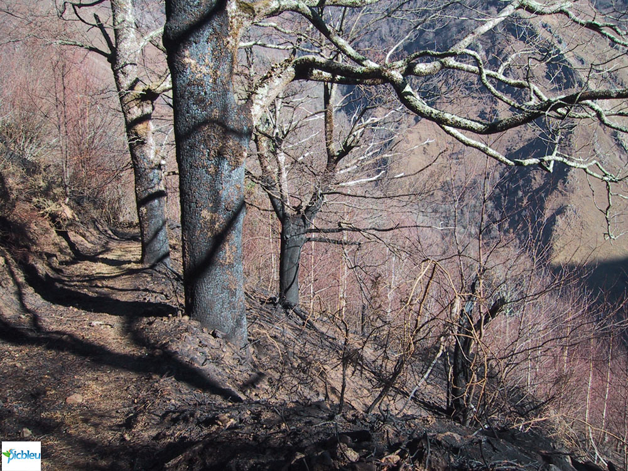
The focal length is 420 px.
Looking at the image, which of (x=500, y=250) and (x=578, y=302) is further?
(x=578, y=302)

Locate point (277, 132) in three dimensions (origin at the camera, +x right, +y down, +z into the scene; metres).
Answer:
(-0.62, -1.73, 7.07)

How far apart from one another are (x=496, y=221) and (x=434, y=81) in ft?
11.4

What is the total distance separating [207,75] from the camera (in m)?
3.56

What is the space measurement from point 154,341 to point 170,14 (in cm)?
290

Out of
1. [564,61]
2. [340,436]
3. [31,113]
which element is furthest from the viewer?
[31,113]

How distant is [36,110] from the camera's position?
11672mm

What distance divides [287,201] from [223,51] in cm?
353

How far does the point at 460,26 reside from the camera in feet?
62.4

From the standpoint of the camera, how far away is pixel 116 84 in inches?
252

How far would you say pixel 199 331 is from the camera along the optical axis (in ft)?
13.2

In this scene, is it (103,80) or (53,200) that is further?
(103,80)

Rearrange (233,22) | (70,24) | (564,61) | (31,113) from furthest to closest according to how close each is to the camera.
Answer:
(31,113), (70,24), (564,61), (233,22)

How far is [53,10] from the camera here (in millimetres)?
8453

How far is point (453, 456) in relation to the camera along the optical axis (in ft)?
7.33

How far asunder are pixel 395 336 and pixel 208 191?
201 centimetres

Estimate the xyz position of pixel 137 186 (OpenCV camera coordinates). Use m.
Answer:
(-2.71, -0.75, 6.46)

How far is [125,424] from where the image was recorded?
8.96ft

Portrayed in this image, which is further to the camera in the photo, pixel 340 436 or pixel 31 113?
pixel 31 113

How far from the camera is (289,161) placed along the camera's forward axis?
8.33 meters

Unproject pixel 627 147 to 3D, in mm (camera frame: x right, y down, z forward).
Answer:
(2916, -814, 3920)

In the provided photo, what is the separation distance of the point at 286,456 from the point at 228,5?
11.2 ft

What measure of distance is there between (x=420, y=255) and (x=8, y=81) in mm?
13873
